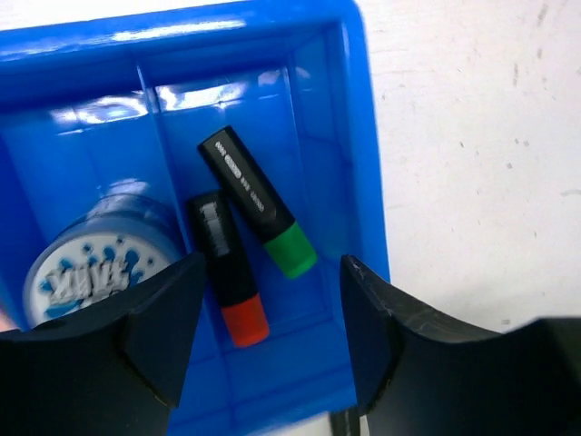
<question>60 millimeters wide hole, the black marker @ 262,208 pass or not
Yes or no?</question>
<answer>Yes</answer>
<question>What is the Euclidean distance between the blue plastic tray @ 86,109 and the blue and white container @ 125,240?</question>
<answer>Around 92 millimeters</answer>
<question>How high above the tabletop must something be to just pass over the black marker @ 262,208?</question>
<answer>Around 25 millimeters</answer>
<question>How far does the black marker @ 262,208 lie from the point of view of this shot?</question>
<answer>Around 215 millimeters</answer>
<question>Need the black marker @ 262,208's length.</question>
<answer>Around 103 millimeters</answer>
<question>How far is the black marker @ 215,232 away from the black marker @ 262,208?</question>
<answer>Around 32 millimeters</answer>
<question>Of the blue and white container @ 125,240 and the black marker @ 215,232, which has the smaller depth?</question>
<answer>The blue and white container</answer>
